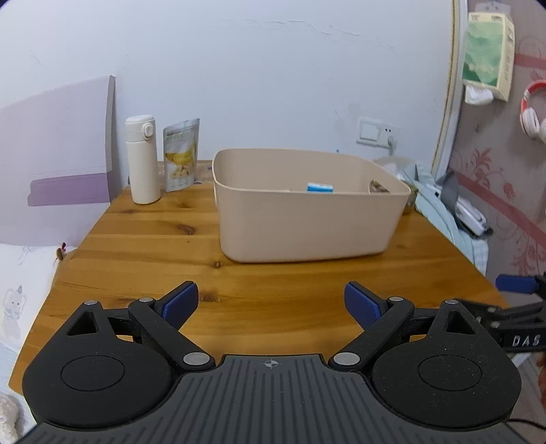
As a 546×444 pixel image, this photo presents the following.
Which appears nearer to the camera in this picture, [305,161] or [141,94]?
[305,161]

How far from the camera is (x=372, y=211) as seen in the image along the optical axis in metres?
0.331

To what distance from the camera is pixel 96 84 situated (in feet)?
1.737

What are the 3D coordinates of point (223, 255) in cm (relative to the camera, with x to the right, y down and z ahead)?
(-7.2, 4.7, 37.3)

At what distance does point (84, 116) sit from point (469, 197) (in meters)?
1.319

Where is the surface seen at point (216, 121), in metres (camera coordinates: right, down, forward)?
(-0.165, -0.308, 0.708)

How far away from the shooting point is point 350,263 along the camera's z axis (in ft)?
1.243

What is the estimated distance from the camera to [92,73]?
540 millimetres

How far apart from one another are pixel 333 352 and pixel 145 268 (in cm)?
27.1

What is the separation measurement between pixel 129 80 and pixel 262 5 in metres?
0.451

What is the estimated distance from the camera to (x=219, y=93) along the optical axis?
0.667 m

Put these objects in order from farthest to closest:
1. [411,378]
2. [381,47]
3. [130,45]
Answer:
1. [381,47]
2. [130,45]
3. [411,378]

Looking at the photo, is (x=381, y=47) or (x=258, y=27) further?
(x=381, y=47)

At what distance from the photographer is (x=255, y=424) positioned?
4.0 cm

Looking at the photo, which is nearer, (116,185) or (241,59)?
(241,59)

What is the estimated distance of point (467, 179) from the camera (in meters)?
0.741

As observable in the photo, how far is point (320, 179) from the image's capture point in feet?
1.679

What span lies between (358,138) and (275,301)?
0.697 metres

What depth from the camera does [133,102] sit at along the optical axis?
0.626 meters

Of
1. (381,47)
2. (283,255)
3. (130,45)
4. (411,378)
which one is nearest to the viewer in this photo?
(411,378)

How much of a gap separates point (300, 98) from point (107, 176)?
62.6 centimetres

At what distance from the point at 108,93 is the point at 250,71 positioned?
0.426 meters

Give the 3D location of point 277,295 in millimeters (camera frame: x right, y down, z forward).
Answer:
(7, 91, 314)
